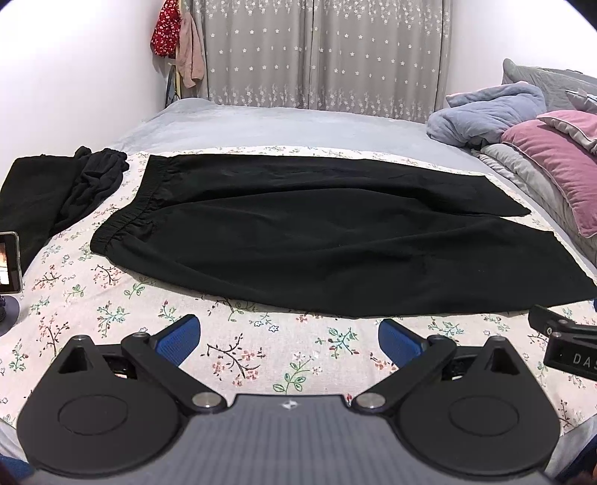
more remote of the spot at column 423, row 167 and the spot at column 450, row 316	The spot at column 423, row 167
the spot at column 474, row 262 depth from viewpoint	31.6 cm
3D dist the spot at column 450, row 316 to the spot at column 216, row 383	24.1 cm
